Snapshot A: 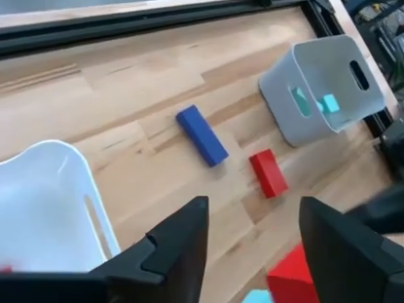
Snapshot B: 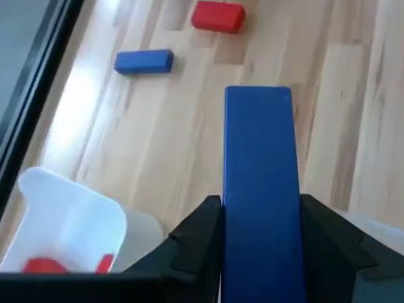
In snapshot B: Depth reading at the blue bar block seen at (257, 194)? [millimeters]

97 millimetres.

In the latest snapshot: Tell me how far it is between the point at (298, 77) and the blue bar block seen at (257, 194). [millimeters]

265 millimetres.

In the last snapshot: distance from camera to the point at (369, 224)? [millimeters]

262 millimetres.

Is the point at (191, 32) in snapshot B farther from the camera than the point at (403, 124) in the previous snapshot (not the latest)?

No.

